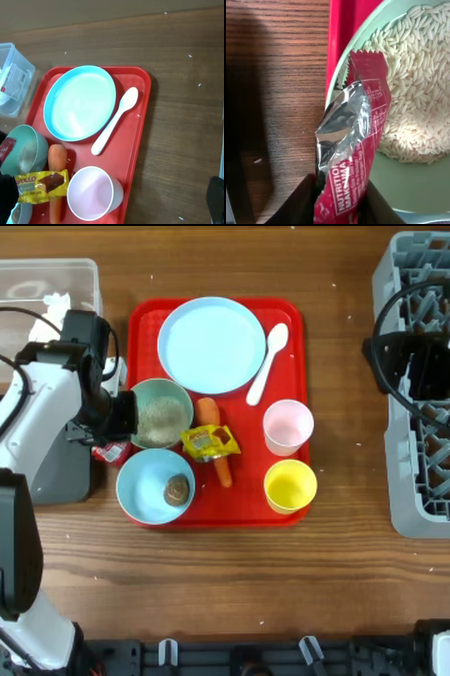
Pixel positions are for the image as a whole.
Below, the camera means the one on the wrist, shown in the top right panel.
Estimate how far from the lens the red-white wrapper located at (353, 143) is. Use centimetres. 6.1 cm.
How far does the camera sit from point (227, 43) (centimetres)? 10.9 cm.
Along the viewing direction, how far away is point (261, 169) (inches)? 5.6 in.
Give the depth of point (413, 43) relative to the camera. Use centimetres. 11.4 cm.
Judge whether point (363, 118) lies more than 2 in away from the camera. Yep.
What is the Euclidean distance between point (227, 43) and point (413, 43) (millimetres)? 102 mm.
